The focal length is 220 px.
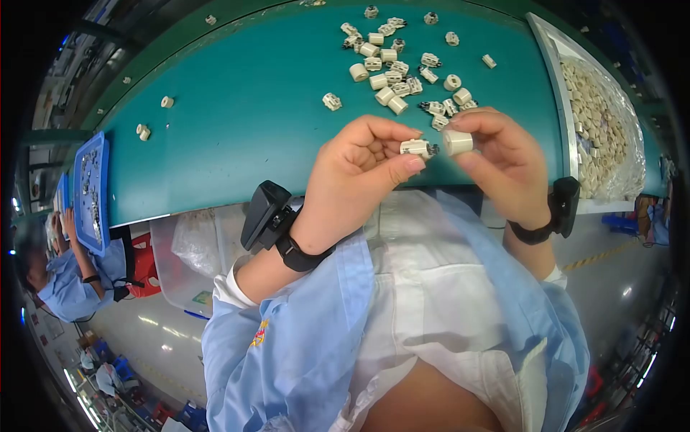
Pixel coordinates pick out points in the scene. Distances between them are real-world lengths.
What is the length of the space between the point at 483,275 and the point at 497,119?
128 mm

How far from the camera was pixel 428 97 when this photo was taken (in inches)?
9.69

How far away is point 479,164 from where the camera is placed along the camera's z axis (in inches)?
5.56

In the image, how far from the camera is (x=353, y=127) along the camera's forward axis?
5.84 inches

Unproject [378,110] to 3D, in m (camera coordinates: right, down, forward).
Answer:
(0.037, -0.147, 0.251)

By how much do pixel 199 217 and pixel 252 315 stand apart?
2.931 feet

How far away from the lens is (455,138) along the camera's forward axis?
0.14 metres

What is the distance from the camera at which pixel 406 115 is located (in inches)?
10.10

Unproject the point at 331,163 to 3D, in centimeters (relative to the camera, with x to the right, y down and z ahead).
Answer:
(-1.3, -4.5, 15.5)

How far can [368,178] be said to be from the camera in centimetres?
15.9

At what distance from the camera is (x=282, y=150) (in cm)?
26.9

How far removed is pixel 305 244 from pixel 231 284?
0.15 meters

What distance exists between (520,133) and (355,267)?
0.17 metres

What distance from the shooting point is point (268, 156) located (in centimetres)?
27.3

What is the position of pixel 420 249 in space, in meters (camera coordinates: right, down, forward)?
(0.067, 0.022, 0.199)

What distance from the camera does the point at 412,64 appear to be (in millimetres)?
231
